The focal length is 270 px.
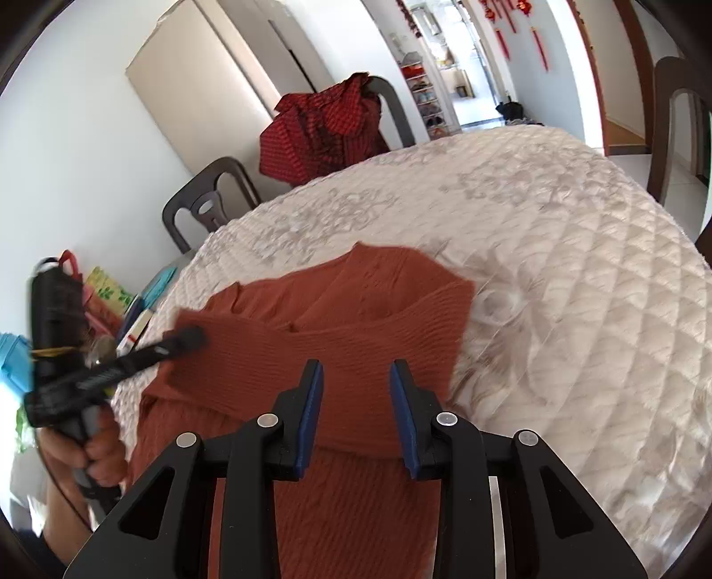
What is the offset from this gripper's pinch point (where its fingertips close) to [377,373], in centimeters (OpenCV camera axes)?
(1.0, -0.3, -0.4)

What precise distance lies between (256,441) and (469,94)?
4490 millimetres

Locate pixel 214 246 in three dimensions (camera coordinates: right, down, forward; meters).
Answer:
(-0.304, -0.119, 0.539)

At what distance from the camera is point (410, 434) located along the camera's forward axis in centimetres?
6.9

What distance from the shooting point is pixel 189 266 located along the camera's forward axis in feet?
1.791

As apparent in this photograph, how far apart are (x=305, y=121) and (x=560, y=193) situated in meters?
0.650

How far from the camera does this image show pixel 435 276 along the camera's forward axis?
0.179m

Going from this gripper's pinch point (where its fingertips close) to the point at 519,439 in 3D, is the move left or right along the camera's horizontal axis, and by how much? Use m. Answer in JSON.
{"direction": "right", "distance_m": 0.045}

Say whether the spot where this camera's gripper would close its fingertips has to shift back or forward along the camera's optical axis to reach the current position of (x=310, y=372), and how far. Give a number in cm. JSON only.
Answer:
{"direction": "back", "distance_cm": 3.8}

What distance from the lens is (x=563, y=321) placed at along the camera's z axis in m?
0.122

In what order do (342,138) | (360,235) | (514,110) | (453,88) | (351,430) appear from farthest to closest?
(453,88), (514,110), (342,138), (360,235), (351,430)

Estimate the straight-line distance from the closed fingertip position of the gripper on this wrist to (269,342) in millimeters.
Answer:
58

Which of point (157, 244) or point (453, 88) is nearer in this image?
point (157, 244)

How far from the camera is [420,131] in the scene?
5.244 feet

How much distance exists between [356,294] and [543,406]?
0.475 ft

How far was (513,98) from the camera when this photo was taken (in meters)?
1.940

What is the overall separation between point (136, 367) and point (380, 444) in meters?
0.163

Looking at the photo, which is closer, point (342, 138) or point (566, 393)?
point (566, 393)

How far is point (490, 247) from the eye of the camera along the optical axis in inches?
7.33

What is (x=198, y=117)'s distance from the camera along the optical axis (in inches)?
31.82

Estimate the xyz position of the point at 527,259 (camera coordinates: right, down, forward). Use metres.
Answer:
(0.121, -0.029, 0.162)

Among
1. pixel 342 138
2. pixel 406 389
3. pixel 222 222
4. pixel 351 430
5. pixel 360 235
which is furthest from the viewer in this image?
pixel 222 222

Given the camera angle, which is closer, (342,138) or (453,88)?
(342,138)

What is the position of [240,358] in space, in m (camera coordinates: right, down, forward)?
(-0.068, 0.035, 0.154)

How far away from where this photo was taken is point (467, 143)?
1.109ft

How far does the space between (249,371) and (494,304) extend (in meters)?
0.152

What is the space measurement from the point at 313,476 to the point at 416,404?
0.083 metres
